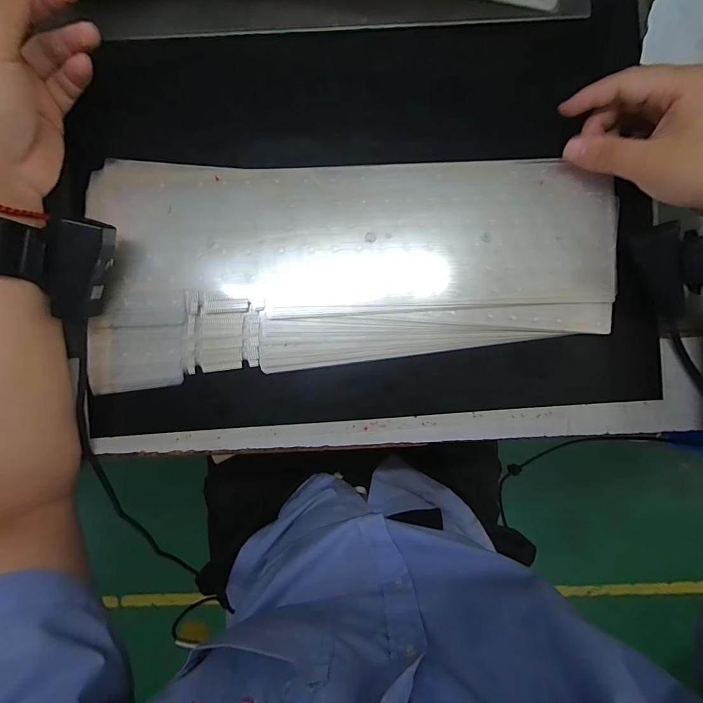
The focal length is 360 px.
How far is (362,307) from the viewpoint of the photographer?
0.941 ft

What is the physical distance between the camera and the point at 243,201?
0.288 m

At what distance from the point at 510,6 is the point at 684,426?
36.1 cm

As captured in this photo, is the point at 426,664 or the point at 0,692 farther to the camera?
the point at 426,664

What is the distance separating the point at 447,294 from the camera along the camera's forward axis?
0.945 ft

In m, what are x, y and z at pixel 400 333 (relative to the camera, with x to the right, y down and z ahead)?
(0.039, -0.015, 0.293)

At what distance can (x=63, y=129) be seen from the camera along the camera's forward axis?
27.3 cm

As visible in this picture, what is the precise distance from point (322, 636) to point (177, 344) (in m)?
0.238

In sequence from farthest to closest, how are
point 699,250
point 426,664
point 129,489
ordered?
point 129,489
point 699,250
point 426,664

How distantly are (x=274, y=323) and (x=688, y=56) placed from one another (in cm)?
41.6

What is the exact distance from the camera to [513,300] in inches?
11.51

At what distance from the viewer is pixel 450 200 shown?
0.290 metres

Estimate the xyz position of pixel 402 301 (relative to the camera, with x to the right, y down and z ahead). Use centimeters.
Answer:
(4.0, -4.0, 28.7)

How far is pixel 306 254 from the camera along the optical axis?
285 mm

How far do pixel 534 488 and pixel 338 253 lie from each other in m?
0.699

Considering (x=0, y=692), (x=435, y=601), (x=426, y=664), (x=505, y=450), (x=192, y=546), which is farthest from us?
(x=505, y=450)

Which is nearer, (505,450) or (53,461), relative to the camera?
(53,461)

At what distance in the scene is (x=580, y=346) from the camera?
300 millimetres

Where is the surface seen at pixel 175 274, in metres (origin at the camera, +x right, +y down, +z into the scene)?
(-0.139, -0.060, 0.286)

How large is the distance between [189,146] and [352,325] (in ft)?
0.648

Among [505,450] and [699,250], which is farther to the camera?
[505,450]

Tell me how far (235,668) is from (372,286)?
27.7cm

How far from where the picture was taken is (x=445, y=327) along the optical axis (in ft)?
0.964
